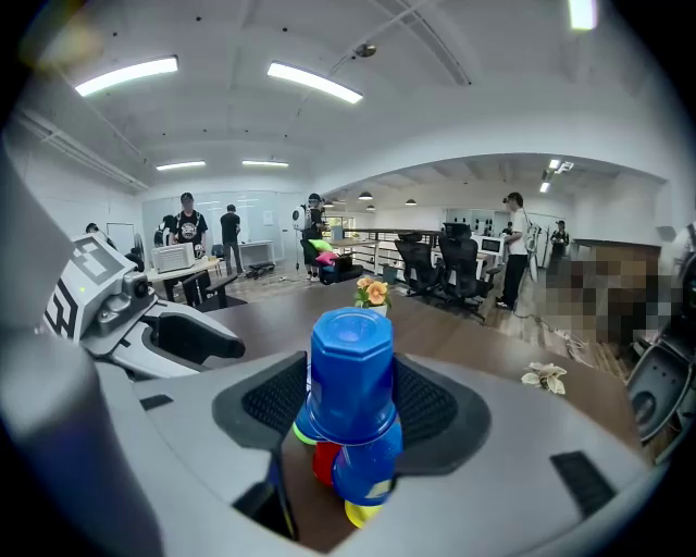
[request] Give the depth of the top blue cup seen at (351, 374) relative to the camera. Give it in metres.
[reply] That's 0.08 metres.
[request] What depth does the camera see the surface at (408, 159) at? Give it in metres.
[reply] Close to 2.39 metres.
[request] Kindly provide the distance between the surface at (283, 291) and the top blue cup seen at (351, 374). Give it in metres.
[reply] It's about 2.93 metres.
